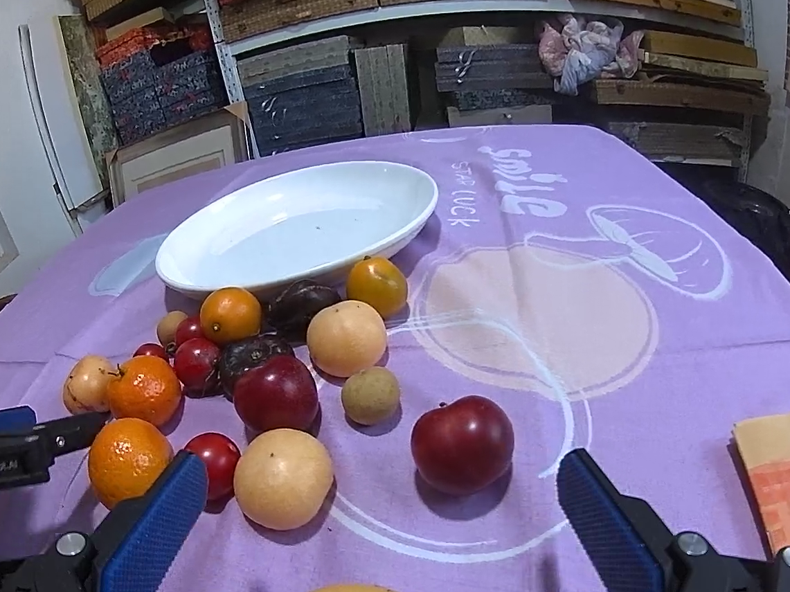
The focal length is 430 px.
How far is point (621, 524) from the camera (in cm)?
7.2
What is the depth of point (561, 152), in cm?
51.1
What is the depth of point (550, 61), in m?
1.038
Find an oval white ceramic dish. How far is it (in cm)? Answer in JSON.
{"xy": [312, 221], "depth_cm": 40.0}
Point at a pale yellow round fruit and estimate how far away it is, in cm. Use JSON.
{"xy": [347, 337], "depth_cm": 22.3}
